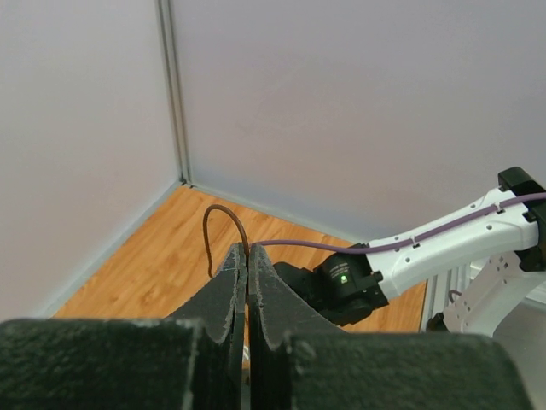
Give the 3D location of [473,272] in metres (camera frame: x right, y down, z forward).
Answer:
(0.475, 0.159, 0.898)

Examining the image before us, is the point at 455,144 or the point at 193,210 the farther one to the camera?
the point at 193,210

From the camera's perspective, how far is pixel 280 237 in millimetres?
953

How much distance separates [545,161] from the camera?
72.6 cm

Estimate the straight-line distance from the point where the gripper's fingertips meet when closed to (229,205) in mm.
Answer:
909

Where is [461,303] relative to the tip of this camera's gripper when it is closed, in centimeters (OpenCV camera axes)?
(30.7, 13.7, 44.8)

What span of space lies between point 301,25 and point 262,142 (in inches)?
11.91

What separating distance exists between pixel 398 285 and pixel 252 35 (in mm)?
607

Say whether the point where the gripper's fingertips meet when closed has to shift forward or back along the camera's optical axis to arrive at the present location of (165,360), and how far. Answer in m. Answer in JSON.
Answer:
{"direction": "back", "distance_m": 0.118}

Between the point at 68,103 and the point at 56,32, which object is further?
the point at 68,103

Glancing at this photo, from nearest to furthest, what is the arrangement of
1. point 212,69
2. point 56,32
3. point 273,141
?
1. point 56,32
2. point 212,69
3. point 273,141

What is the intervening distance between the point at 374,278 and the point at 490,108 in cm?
47.2

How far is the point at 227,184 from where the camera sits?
3.600ft

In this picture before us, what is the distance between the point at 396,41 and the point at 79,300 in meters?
0.828

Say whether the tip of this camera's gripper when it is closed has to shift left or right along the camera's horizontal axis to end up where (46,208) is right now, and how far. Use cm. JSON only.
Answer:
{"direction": "left", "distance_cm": 43.1}

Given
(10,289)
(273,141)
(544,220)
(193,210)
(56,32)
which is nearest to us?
(544,220)

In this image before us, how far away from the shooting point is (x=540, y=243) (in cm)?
42.3

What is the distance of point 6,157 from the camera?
0.584m

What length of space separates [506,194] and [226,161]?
735 mm

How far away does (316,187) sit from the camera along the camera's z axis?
97.6 cm

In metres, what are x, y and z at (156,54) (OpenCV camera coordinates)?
(-0.276, -0.356, 0.856)

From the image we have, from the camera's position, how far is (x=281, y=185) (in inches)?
40.10

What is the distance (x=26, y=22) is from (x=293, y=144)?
0.588 meters

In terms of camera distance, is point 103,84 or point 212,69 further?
point 212,69

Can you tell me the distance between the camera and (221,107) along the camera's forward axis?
3.066 ft

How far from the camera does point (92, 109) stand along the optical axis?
72.7 cm

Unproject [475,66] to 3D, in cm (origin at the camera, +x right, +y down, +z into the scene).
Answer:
(35.8, -24.6, 67.4)
